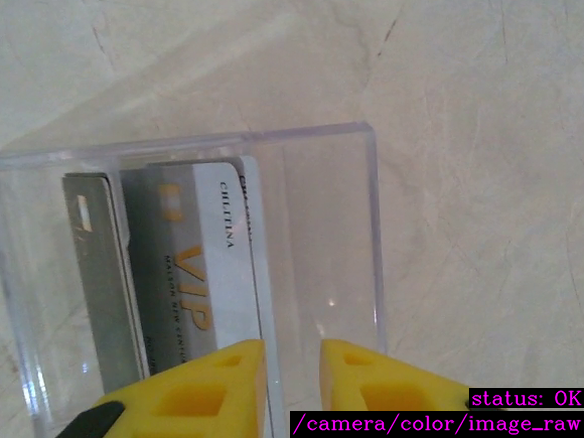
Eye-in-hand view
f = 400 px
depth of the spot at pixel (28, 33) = 13.1 centimetres.
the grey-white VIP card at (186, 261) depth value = 11.7 centimetres.
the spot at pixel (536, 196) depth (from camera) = 20.0 centimetres.
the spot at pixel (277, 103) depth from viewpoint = 15.8 centimetres.
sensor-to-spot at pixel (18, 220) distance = 14.0 centimetres.
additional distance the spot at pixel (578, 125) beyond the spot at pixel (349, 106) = 3.4 centimetres.
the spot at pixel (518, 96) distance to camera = 18.7 centimetres.
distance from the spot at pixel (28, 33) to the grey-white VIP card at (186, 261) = 9.7 centimetres.
